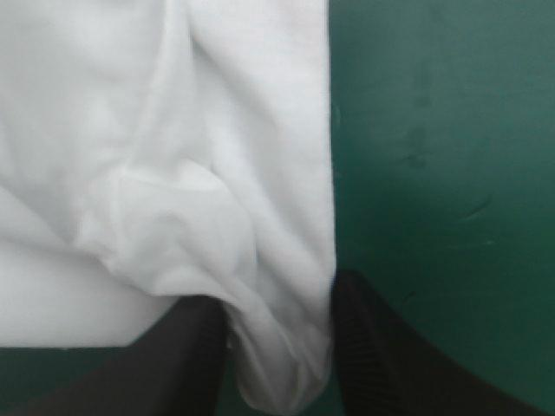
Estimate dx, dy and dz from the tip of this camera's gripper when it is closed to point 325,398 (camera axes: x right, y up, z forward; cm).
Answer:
(1.4, -3.2, 0.9)

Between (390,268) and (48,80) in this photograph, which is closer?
(48,80)

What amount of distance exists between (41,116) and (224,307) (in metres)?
0.06

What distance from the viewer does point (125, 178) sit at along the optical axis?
0.318 ft

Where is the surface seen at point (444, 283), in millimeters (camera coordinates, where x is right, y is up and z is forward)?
(45, -26, 115)

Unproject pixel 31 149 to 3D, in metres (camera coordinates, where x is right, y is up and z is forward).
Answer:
(-0.055, 0.009, 0.097)

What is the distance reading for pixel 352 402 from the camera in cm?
10.0

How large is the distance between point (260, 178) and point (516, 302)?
77mm

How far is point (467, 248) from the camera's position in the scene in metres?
0.11

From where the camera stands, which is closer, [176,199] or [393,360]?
[393,360]

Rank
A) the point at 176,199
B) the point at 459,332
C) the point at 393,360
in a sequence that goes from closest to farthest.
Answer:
1. the point at 393,360
2. the point at 176,199
3. the point at 459,332

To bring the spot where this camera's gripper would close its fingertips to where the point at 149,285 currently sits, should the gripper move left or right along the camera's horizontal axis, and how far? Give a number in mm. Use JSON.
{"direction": "left", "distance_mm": 32}

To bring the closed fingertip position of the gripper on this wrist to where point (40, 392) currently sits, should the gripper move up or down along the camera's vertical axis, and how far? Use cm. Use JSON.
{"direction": "down", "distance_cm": 3.2}

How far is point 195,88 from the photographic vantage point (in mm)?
94

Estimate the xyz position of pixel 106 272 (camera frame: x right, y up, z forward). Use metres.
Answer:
(-0.044, -0.022, 0.111)

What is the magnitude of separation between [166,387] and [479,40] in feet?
0.30

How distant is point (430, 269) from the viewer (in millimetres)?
114

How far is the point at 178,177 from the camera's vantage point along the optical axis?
3.83 inches

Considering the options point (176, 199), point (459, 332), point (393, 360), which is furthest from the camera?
point (459, 332)

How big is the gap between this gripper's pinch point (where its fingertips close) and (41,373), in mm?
77

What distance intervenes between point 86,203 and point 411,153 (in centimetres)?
7.7

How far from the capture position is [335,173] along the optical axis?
0.350 ft

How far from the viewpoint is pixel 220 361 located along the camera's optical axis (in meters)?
0.11

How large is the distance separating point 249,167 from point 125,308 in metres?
0.05

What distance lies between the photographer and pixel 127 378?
68mm

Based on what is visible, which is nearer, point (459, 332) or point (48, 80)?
point (48, 80)
